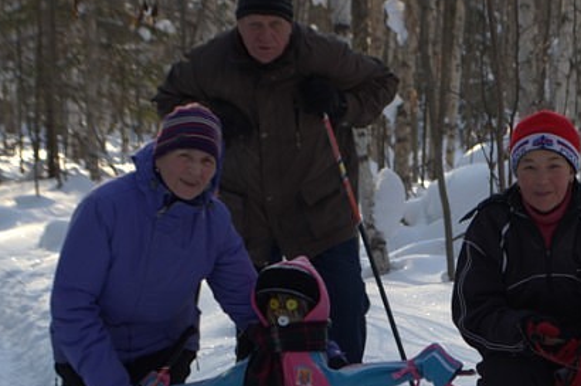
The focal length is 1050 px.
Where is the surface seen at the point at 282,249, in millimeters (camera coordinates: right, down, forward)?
(-27, 233, 4508)

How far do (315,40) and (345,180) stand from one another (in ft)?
1.99

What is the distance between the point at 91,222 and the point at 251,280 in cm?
66

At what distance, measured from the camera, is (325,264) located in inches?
178

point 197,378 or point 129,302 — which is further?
point 197,378

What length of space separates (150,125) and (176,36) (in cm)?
237

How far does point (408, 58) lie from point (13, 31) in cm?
744

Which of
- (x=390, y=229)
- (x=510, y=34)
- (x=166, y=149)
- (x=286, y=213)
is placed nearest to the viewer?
(x=166, y=149)

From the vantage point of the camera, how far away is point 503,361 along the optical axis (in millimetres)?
3554

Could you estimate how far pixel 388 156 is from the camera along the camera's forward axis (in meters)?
17.7

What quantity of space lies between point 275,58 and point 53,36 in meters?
13.3

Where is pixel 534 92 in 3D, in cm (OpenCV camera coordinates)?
(333, -136, 1412)

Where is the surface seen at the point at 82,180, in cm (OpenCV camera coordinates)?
(-324, -21, 1747)

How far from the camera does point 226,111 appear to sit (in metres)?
4.37

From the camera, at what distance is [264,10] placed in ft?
13.8

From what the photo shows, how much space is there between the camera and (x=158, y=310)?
3597 millimetres

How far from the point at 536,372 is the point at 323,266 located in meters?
1.22

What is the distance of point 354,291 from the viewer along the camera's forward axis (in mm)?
4560

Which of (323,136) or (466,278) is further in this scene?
(323,136)

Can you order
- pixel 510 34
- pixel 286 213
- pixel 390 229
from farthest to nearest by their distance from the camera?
pixel 510 34
pixel 390 229
pixel 286 213

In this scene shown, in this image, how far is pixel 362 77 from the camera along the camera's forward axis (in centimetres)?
456

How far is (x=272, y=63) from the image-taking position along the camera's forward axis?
172 inches
